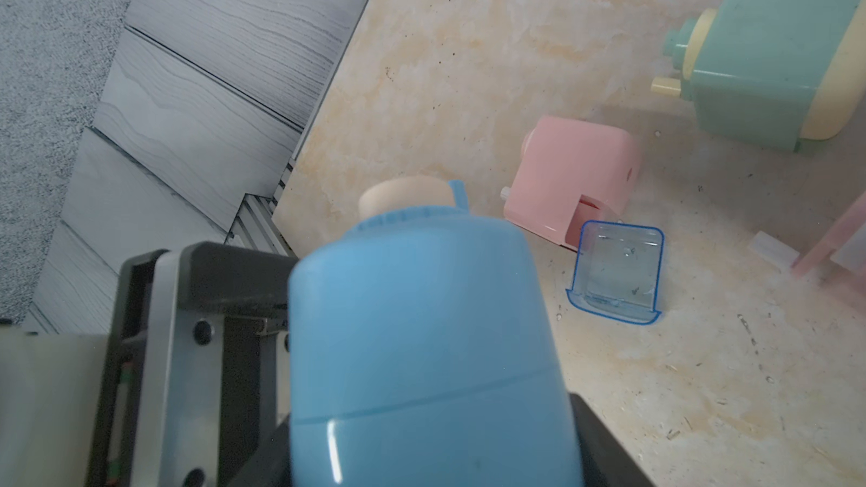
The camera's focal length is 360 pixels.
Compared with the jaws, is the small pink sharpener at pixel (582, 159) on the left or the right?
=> Hmm, right.
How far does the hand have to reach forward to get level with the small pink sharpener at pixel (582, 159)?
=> Approx. 15.2 cm.
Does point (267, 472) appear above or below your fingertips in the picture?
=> Point (267, 472) appears below the fingertips in the picture.
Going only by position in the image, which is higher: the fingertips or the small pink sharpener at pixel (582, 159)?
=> The small pink sharpener at pixel (582, 159) is higher in the image.
